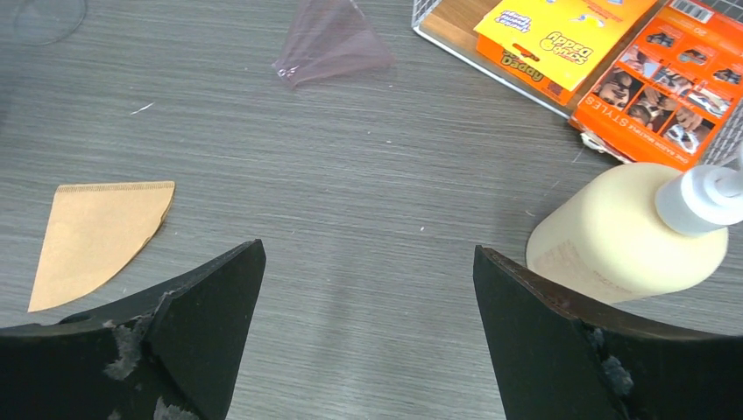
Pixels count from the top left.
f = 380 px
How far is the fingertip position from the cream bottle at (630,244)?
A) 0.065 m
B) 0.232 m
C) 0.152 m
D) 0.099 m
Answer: C) 0.152 m
